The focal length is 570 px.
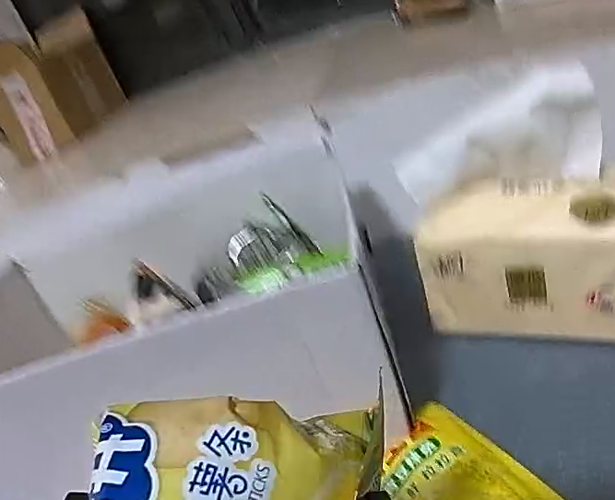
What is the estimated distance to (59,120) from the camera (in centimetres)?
81.4

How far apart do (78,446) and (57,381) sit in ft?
0.15

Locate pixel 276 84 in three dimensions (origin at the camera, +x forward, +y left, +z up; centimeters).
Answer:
(60.0, 2.9, 18.1)

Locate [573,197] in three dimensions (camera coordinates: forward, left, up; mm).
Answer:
(293, -149, 34)

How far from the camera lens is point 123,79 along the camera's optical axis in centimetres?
103.1

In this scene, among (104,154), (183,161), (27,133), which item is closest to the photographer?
(183,161)

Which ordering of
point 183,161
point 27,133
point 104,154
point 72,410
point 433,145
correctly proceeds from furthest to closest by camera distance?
1. point 27,133
2. point 104,154
3. point 183,161
4. point 433,145
5. point 72,410

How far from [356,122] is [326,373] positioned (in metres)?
0.25

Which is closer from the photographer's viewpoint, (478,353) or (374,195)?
(478,353)

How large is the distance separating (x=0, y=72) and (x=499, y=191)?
78.2 cm

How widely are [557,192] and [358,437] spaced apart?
0.791 feet

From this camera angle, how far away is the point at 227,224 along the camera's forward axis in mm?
431

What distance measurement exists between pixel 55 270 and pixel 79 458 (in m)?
0.22

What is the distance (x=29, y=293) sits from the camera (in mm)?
447

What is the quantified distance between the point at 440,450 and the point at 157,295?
0.23m

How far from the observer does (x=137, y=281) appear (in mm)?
401

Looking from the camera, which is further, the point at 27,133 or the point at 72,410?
the point at 27,133

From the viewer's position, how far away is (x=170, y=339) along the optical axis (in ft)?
0.78

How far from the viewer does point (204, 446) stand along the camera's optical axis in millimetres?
97

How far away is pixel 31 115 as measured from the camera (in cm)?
81.5

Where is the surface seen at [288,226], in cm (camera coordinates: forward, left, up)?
(41.4, 1.4, 1.7)

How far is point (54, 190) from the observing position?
1.879ft

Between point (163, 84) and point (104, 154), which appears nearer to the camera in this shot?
point (104, 154)
